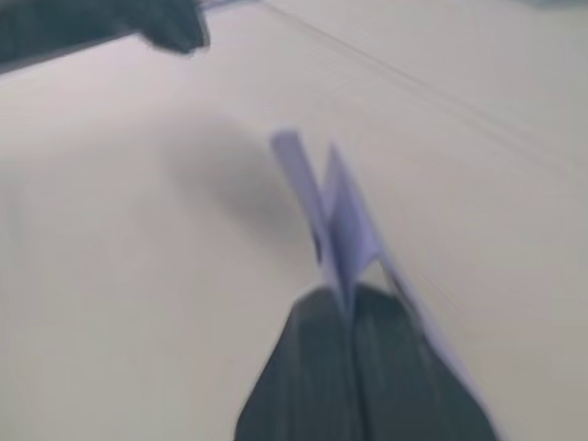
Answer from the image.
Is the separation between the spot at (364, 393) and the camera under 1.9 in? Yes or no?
No.

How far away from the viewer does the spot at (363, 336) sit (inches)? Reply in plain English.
The camera sees the spot at (363, 336) at a depth of 2.8 in.

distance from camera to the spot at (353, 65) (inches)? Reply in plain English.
From where the picture was taken, the spot at (353, 65) is about 16.0 in away.

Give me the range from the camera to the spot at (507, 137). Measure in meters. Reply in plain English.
From the lens, the spot at (507, 137) is about 0.306 m away.

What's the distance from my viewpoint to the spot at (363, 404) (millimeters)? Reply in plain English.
In this image, the depth of the spot at (363, 404) is roughly 63 mm.

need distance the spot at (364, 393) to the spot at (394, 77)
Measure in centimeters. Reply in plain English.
The vector from the spot at (364, 393) to the spot at (394, 77) has a length of 35.0 cm.

